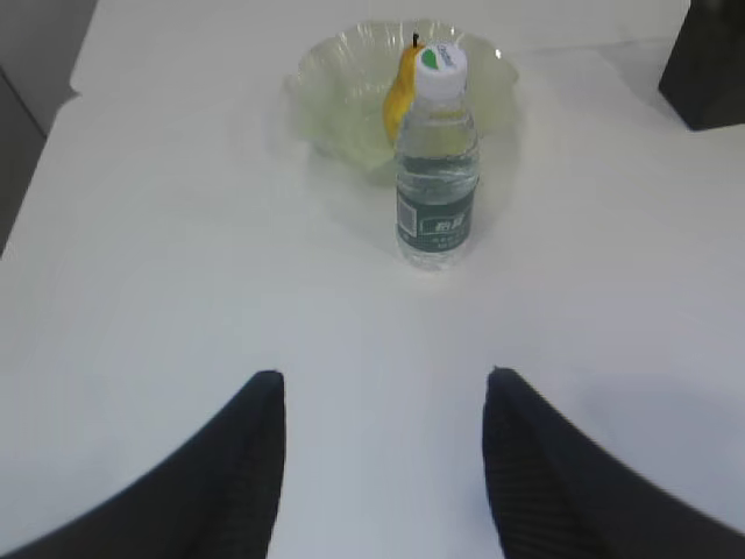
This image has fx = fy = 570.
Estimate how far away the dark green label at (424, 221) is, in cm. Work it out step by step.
Real size: about 5.5 cm
Endpoints: (397, 221), (470, 221)
Size in pixels = 470 - 397 = 73 px
Distance = focal length * real size / size in pixels = 570 * 5.5 / 73 = 42.9 cm
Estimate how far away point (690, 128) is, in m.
0.55
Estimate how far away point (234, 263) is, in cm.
48.1
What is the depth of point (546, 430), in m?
0.09
